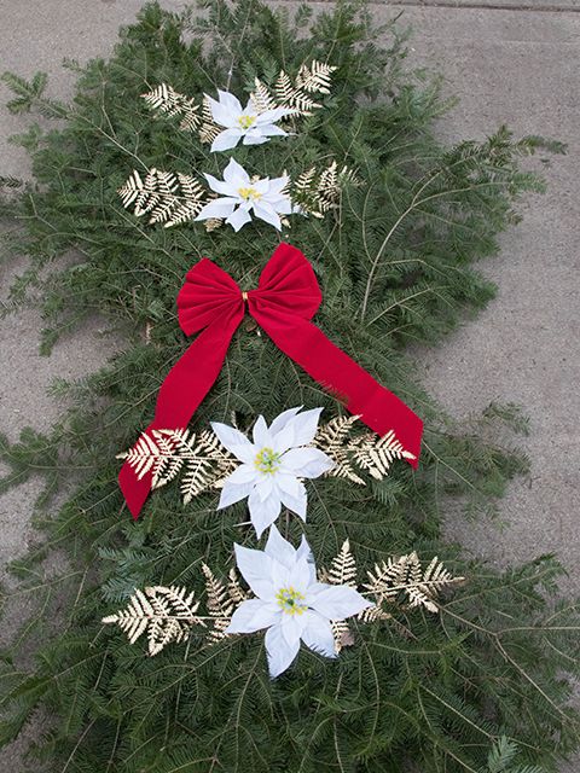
Q: how wide would u say the white poinsettia flower at (290, 602) is
[meters]
A: 0.2m
Q: Looking at the picture, what's the actual width of the gold fern leaf at (180, 459), in meters?
A: 0.1m
Q: 0.026m wide hole, the red ribbon tail at (181, 396) pass or not
(yes/no)
A: No
Q: distance from camera to the white poinsettia flower at (290, 602), in meters?
A: 1.4m
